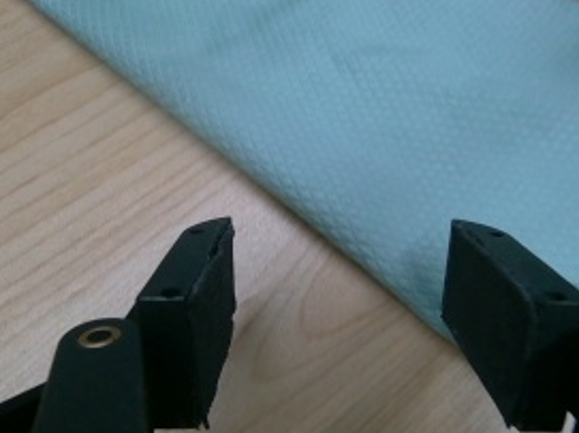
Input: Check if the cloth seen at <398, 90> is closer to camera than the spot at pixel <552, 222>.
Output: no
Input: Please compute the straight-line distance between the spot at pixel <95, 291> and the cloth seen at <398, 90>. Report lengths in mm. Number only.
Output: 104
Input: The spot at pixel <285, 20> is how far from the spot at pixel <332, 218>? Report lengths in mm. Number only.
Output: 78
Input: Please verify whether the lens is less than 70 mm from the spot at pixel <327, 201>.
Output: no
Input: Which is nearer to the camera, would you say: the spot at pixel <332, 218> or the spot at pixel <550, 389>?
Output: spot at pixel <550, 389>
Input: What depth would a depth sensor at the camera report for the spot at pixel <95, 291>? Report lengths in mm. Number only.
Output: 119
